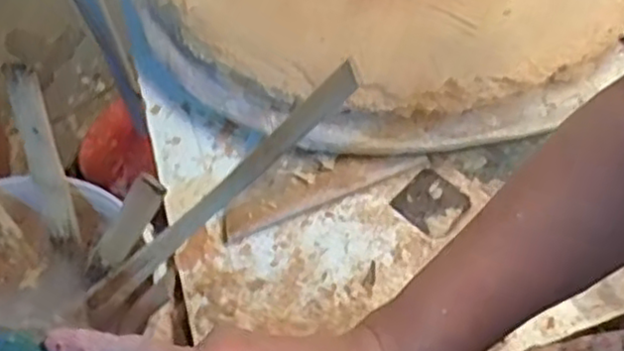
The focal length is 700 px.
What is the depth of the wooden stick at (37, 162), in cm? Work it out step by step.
Edge pixels: (15, 63), (67, 242)
True span: about 18.2 cm
Span in pixels = sqrt((67 - 15)^2 + (242 - 63)^2) = 186 px
Depth = focal length * true span / span in pixels = 700 * 18.2 / 186 = 68.5 cm
